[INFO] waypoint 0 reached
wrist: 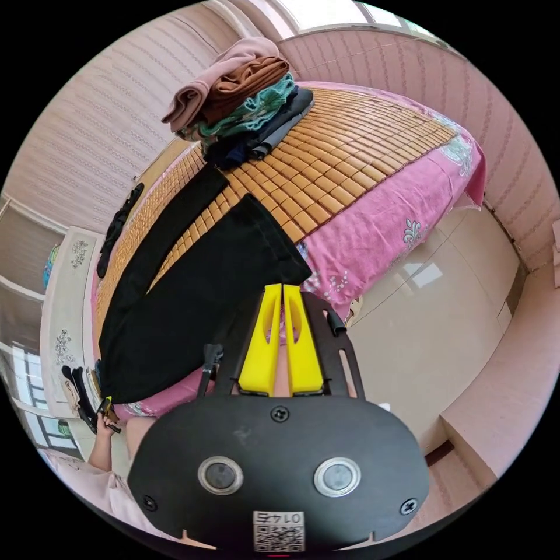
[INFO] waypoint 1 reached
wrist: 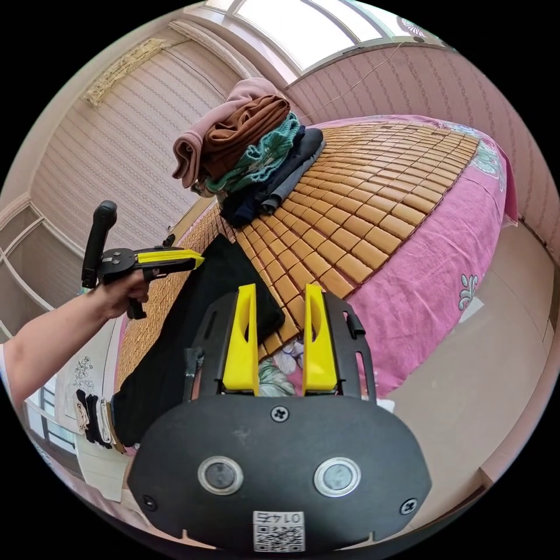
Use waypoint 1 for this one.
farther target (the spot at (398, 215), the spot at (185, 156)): the spot at (185, 156)
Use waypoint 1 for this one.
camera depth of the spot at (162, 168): 1121 mm
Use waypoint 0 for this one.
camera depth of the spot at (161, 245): 389 mm
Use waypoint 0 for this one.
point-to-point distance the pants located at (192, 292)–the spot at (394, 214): 360 mm
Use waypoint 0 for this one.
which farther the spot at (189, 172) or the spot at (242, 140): the spot at (189, 172)
